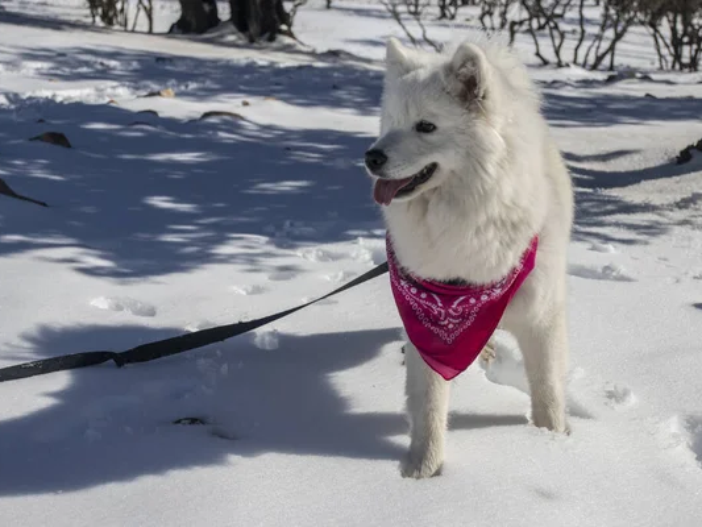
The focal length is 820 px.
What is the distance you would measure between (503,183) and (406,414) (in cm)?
102

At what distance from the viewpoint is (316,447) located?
2880 millimetres

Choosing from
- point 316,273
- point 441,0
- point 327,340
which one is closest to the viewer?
point 327,340

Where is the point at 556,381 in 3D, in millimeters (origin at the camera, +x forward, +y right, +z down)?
(3024, 759, 436)

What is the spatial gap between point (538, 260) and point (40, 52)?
40.1 ft

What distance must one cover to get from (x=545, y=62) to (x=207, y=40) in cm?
681

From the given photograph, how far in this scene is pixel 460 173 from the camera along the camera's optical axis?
2.63 meters

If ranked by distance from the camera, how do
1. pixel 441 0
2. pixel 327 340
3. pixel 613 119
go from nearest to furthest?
pixel 327 340
pixel 613 119
pixel 441 0

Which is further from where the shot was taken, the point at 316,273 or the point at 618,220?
the point at 618,220

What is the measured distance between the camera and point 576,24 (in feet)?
85.7

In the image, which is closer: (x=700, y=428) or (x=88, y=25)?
(x=700, y=428)

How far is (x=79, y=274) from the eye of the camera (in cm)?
443

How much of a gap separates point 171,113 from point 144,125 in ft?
2.83

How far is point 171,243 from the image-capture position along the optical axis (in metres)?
5.09

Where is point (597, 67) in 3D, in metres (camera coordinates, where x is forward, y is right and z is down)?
(16.61, 5.00, -3.97)

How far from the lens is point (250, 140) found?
770 centimetres

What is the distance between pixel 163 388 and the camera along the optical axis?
3.23 m

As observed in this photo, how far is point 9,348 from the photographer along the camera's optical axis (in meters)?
3.58

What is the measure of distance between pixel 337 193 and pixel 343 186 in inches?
8.6

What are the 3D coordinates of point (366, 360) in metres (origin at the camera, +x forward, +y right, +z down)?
(3.64, 0.07, 0.43)

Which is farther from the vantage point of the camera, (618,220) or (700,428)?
(618,220)

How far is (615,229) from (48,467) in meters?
3.96

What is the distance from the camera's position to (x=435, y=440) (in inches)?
110
